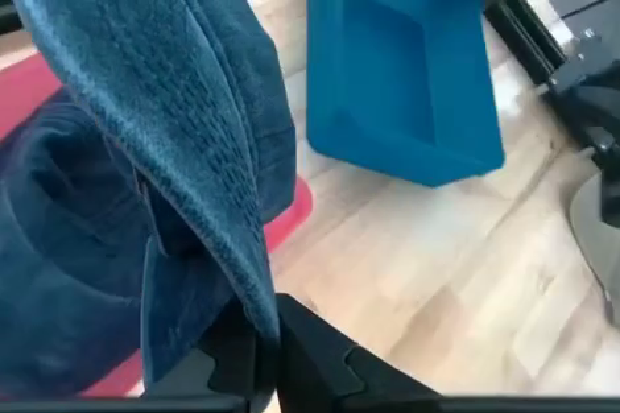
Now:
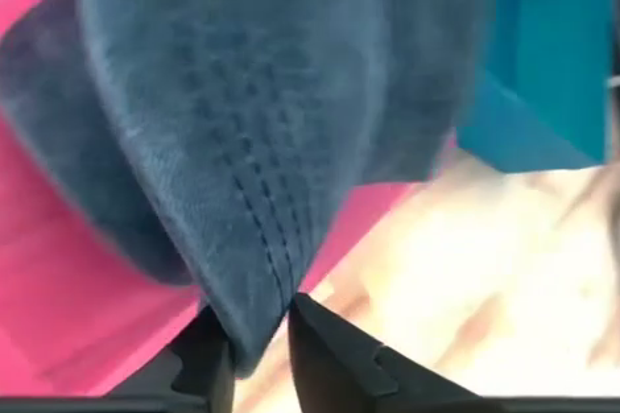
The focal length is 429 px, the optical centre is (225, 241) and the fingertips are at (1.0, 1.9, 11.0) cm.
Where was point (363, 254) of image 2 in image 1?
[306, 271]
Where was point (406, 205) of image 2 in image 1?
[341, 228]
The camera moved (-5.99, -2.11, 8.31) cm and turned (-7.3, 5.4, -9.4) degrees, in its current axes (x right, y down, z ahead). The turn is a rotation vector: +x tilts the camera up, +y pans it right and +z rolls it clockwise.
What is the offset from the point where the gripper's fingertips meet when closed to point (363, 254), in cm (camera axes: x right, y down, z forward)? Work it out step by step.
In image 1: (306, 271)
Lens distortion: small
With the camera's turn undone = (306, 271) rotated by (7.3, -5.4, 9.4) degrees = (263, 226)
Disparity in x = 263 - 363 = -100 px
Pixels from centre = 263 - 225 = 38 px
Depth = (focal length · move right - pixels from centre · move ahead) / disparity = (429 · (-5.99) - 38 · 8.31) / (-100) = (-2569.71 - 315.78) / (-100) = -2885.49 / (-100) = 28.9 cm
Right of the camera = (x - centre x) · depth / focal length = (363 - 225) · 28.9 / 429 = 9.3 cm
Down from the camera = (y - centre y) · depth / focal length = (254 - 241) · 28.9 / 429 = 0.9 cm
From the fingertips = (right, down, depth) - fingertips = (9.3, 0.9, 28.9) - (1.0, 1.9, 11.0) = (8.3, -1.0, 17.9) cm
Between the fingers? no
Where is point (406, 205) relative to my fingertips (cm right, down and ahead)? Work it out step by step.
In image 1: (341, 228)
Lens distortion: small
With the camera's turn undone = (341, 228) rotated by (7.3, -5.4, 9.4) degrees = (305, 190)
Disparity in x = 305 - 406 = -101 px
Pixels from centre = 305 - 225 = 80 px
Depth = (focal length · move right - pixels from centre · move ahead) / disparity = (429 · (-5.99) - 80 · 8.31) / (-101) = (-2569.71 - 664.8) / (-101) = -3234.51 / (-101) = 32.0 cm
Right of the camera ≈ 13.7 cm
Down from the camera ≈ -2.8 cm
From the fingertips = (right, down, depth) - fingertips = (13.7, -2.8, 32.0) - (1.0, 1.9, 11.0) = (12.7, -4.7, 21.0) cm
Between the fingers? no
